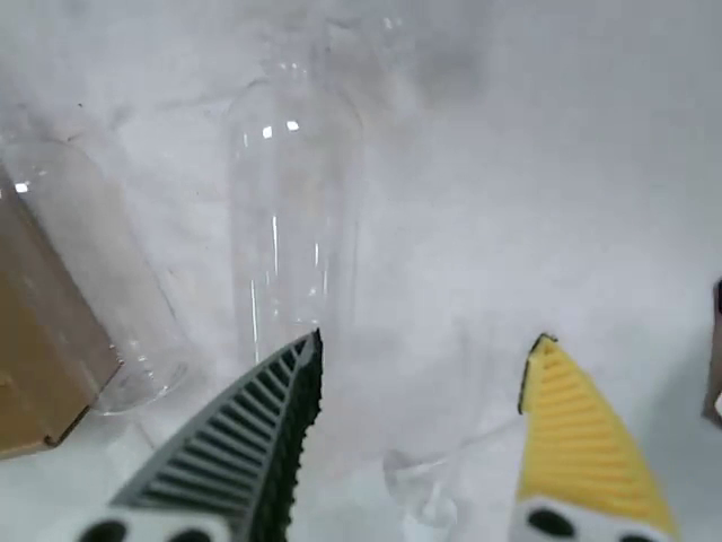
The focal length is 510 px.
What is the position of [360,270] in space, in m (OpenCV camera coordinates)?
(-0.001, -0.002, 0.199)

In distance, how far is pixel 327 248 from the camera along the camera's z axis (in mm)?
197

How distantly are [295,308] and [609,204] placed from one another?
12.4 centimetres

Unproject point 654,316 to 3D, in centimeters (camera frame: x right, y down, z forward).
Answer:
(11.0, 1.6, 19.3)

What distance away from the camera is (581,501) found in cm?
8.1

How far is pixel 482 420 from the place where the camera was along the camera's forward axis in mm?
220

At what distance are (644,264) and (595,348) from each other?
0.123 ft

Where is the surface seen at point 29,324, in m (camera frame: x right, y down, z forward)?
(-0.127, 0.019, 0.195)

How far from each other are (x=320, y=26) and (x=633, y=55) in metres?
0.100

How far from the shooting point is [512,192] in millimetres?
181

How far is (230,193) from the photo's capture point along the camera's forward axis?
0.632ft

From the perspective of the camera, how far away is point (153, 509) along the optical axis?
0.258 feet

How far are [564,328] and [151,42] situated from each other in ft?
0.597

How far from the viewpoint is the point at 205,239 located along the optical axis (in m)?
0.201

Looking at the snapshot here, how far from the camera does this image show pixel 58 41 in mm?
178

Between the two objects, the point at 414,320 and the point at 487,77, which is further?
the point at 414,320

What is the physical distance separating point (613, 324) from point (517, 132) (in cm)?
8.3

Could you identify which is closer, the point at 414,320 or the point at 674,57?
the point at 674,57

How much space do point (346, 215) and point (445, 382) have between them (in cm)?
8.2

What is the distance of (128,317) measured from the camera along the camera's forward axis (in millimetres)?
220
